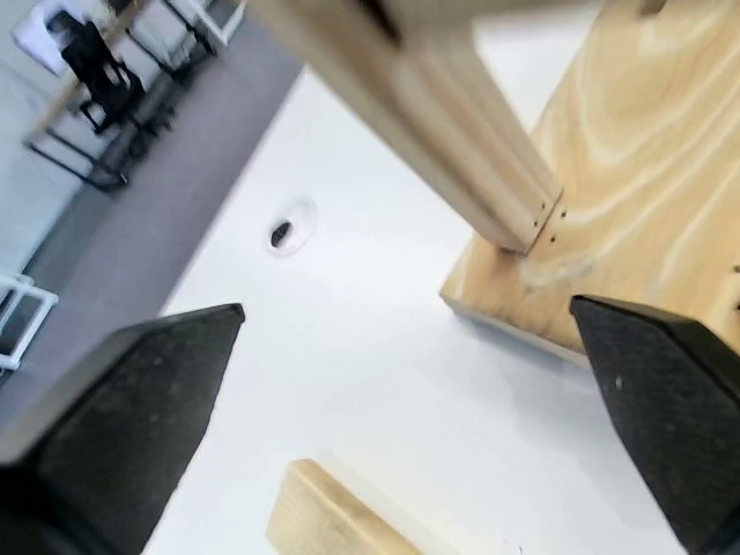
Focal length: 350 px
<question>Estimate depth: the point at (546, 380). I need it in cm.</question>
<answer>16.4 centimeters</answer>
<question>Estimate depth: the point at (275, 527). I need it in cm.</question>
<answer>18.5 centimeters</answer>
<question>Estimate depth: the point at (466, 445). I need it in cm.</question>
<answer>16.9 centimeters</answer>
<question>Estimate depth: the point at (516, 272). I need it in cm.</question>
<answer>16.7 centimeters</answer>
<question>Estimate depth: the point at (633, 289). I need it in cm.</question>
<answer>13.5 centimeters</answer>
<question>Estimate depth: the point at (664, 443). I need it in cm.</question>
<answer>6.5 centimeters</answer>
